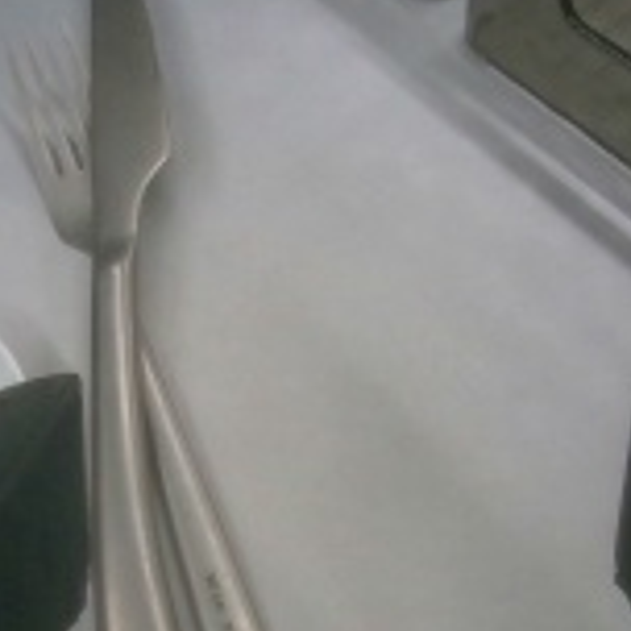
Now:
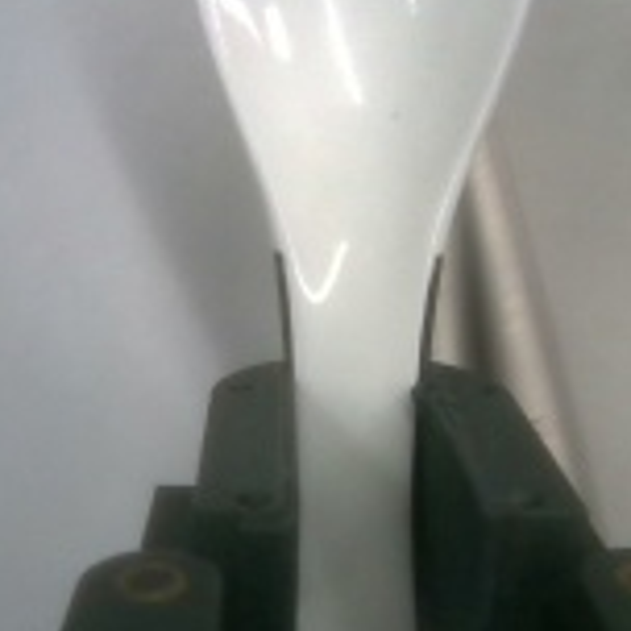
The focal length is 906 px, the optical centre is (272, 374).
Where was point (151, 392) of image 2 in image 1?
out of view
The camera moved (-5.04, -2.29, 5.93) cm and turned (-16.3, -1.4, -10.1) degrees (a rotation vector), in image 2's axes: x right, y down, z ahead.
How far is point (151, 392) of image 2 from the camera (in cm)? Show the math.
Match in image 1: out of view, so can't triangulate
Estimated depth ≈ 14.7 cm
